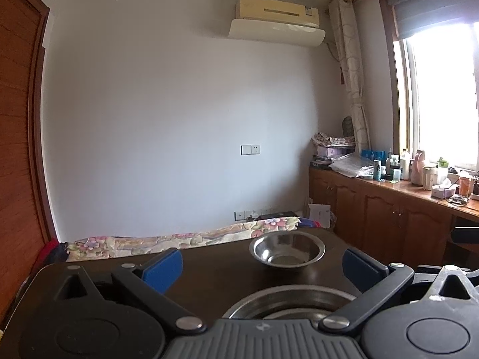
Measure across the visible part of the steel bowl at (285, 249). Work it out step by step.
Physical span ≈ 13.0 cm
Opposite edges: (249, 249), (325, 249)
Span in the image = 325 - 249 = 76 px
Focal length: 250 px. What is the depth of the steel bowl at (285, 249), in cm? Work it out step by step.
Distance from the camera = focal length * physical span / span in the image = 250 * 13.0 / 76 = 42.8 cm
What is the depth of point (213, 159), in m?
2.06
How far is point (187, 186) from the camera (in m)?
2.03
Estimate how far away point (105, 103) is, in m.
1.65
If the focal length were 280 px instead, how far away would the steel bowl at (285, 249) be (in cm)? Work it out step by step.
Distance from the camera = focal length * physical span / span in the image = 280 * 13.0 / 76 = 47.9 cm
